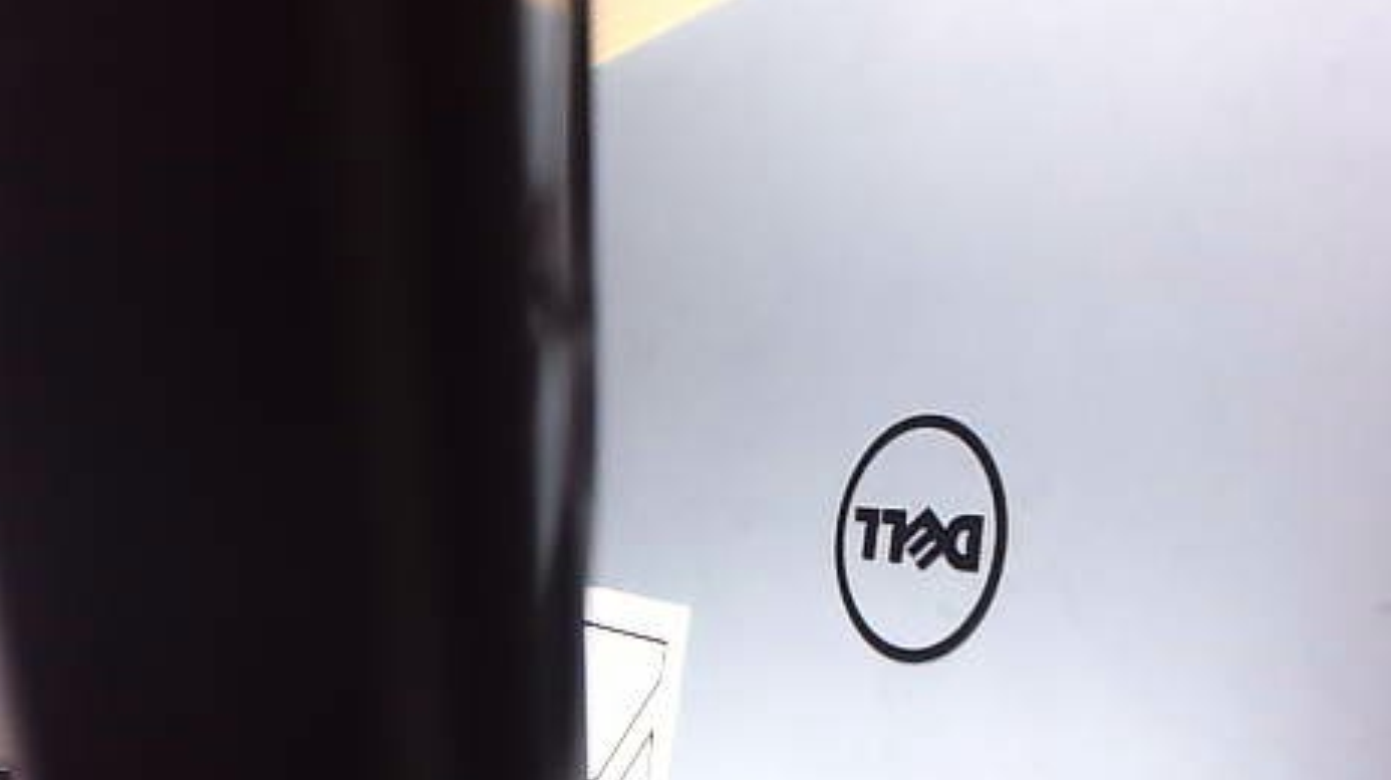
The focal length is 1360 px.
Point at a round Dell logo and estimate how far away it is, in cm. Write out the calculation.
Pixel: (919, 516)
Opposite edges: (921, 417), (921, 661)
Apparent size = 661 − 417 = 244 px
Actual size ≈ 3.9 cm
Depth = focal length × actual size / apparent size = 1360 × 3.9 / 244 = 21.7 cm
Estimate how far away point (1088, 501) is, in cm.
19.1
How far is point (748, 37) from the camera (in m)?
0.290
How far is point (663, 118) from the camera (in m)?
0.317
